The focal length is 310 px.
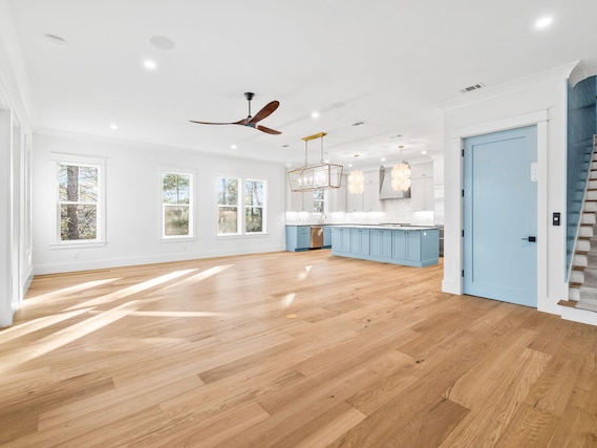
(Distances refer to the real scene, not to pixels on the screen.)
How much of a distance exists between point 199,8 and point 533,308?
475 cm

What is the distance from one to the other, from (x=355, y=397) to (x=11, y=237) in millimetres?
3883

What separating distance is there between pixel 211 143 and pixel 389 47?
4.91m

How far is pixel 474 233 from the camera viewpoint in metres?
4.24

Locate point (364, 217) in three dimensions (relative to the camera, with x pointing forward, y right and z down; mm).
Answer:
(10683, 2326, -218)

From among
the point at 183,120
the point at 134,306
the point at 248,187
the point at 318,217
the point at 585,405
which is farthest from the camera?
the point at 318,217

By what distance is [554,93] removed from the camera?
11.4ft

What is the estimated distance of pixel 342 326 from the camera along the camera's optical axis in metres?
3.16

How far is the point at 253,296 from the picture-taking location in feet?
14.4

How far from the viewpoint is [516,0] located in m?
2.35

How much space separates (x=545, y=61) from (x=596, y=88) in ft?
10.7

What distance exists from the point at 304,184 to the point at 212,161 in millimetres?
2676

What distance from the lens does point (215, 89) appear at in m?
4.06

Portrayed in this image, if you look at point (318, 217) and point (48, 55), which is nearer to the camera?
point (48, 55)

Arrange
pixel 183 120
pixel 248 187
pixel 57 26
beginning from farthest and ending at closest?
pixel 248 187
pixel 183 120
pixel 57 26

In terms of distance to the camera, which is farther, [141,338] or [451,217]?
[451,217]

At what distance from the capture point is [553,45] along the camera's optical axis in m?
2.95

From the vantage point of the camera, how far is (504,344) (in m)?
2.71

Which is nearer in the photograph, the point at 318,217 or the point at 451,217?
the point at 451,217

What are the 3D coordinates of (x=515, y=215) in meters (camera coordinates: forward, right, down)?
(3.85, 2.77, -0.11)

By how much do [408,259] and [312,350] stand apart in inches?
188

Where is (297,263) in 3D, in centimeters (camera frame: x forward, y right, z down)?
(729, -2, 95)

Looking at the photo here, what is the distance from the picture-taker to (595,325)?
3114 millimetres
